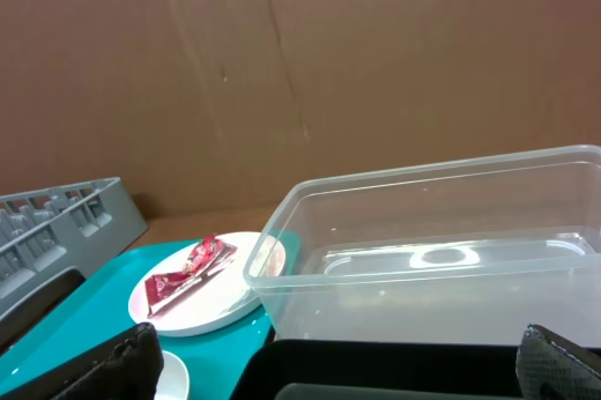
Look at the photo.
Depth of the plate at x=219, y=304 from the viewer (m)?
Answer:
0.419 meters
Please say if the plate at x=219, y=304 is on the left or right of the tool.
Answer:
left
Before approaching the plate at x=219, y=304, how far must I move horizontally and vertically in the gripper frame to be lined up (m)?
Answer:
0.135 meters to the left / 0.203 meters down
